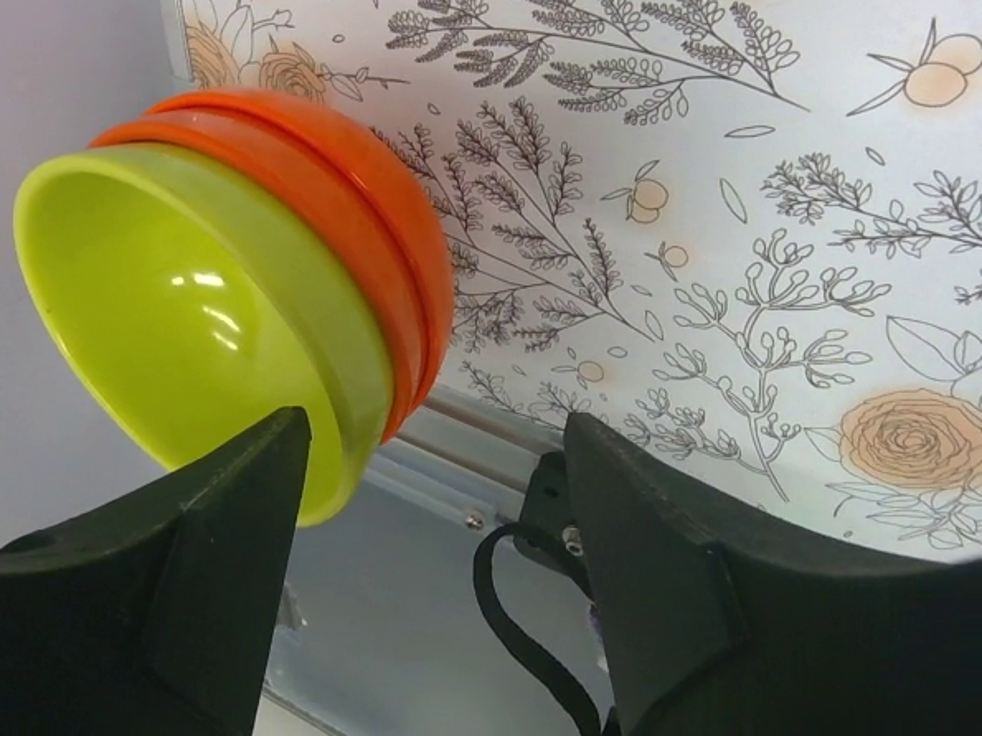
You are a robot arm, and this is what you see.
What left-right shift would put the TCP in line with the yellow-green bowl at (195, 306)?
left 0.078 m
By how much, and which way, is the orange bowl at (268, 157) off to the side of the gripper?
left 0.037 m
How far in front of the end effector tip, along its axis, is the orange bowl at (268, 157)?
approx. 0.041 m
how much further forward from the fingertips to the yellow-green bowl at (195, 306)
approx. 0.061 m
